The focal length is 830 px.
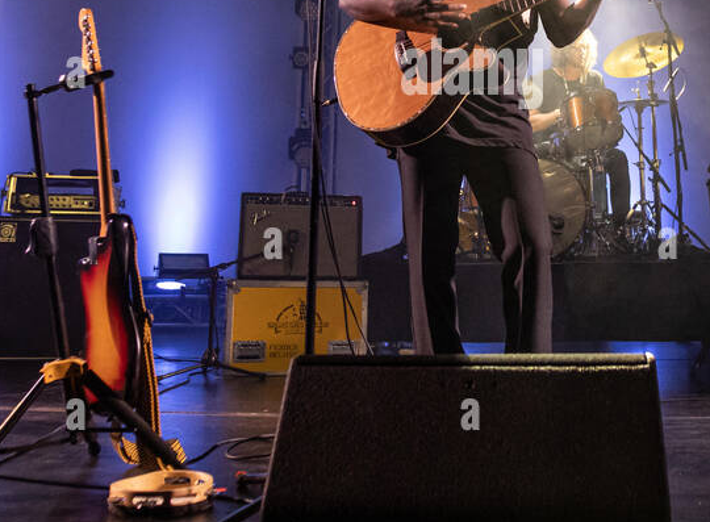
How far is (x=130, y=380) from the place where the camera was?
3.09m

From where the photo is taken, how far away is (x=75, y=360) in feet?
9.23

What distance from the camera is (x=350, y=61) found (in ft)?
10.8

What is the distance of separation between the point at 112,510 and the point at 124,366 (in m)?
0.56

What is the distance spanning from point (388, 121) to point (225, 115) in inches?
291

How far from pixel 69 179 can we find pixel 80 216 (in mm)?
354

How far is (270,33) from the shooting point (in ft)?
33.1

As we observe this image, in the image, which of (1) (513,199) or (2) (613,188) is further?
(2) (613,188)

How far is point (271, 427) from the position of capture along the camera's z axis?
13.3 feet

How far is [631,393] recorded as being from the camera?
1588mm

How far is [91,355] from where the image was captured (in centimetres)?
313

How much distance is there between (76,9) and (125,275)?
783 centimetres

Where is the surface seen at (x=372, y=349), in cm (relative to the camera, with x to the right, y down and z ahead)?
(17, 66, 674)

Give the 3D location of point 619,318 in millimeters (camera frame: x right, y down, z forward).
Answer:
(2155, 459, 6600)

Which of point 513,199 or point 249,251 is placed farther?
point 249,251

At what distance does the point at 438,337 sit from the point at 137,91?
305 inches

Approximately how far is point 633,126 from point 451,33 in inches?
266

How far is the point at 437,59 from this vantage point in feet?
9.45

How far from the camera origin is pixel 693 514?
2339 mm

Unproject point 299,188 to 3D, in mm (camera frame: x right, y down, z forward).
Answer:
(-608, -870, 9707)
